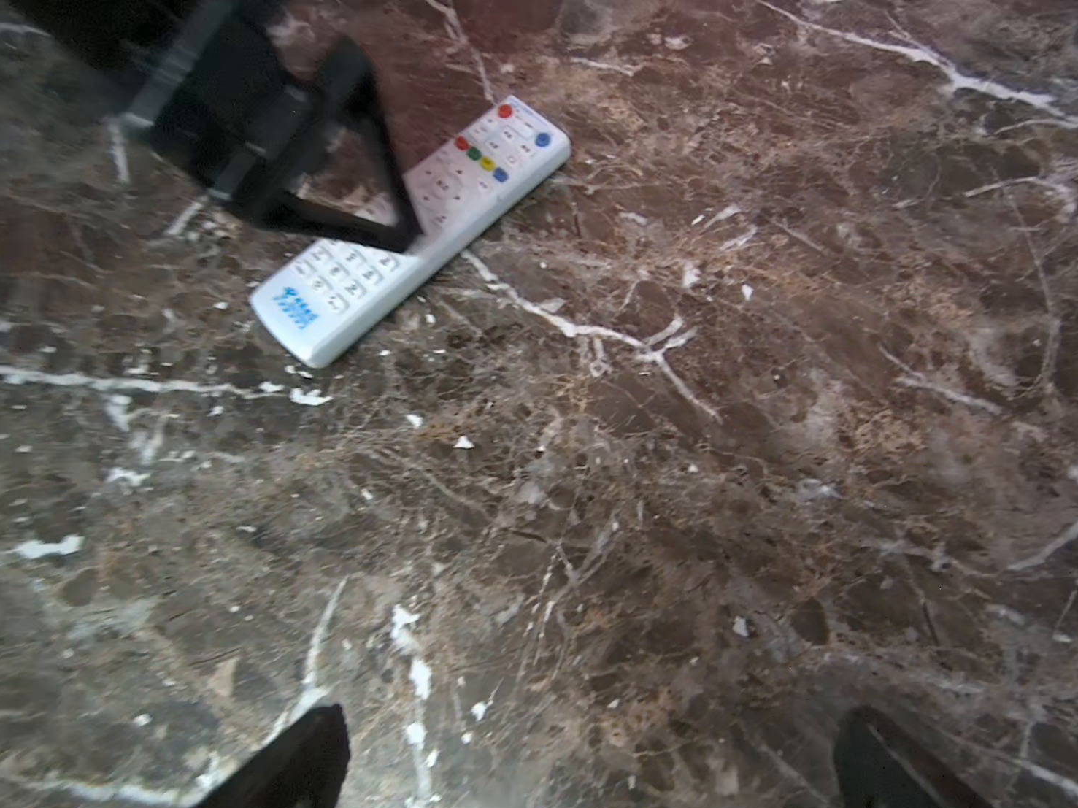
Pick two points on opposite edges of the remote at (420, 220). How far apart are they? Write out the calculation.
Real size ≈ 18.4 cm
Opposite edges: (277, 338), (546, 119)
Size in the image = sqrt((546 - 277)^2 + (338 - 119)^2) = 347 px
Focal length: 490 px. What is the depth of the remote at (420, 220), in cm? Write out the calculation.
Distance from the camera = focal length * real size / size in the image = 490 * 18.4 / 347 = 26.0 cm
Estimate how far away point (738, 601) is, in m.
0.215
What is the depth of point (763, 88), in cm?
30.0
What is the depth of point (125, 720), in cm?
21.2
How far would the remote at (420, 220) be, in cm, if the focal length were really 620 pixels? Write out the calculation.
Distance from the camera = focal length * real size / size in the image = 620 * 18.4 / 347 = 32.9 cm
